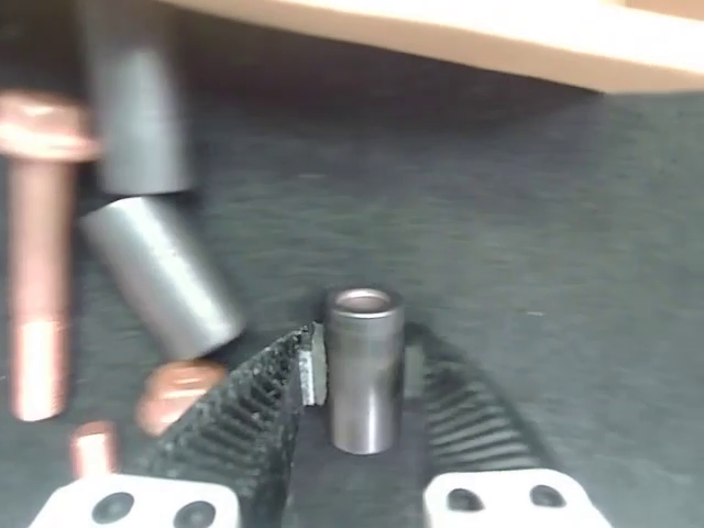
camera to the grey sleeve at (363, 369) distance pls
Answer:
Maybe 4.2 in.
pixel (173, 474) further from lens than pixel (39, 277)
Answer:
No.
Camera-to-pixel (114, 145) range?
Answer:
Around 4.0 in.
Camera-wise, pixel (641, 400) or pixel (140, 132), which is closer?
Answer:
Pixel (140, 132), it seems.
Range to pixel (355, 122)?
Answer:
The camera is 4.2 in from pixel (355, 122).
Find the distance between pixel (343, 97) and the camera.
Answer:
Approximately 4.1 in.
Distance of the grey sleeve at (363, 369) relative to pixel (355, 122)?
Answer:
About 2.1 in.
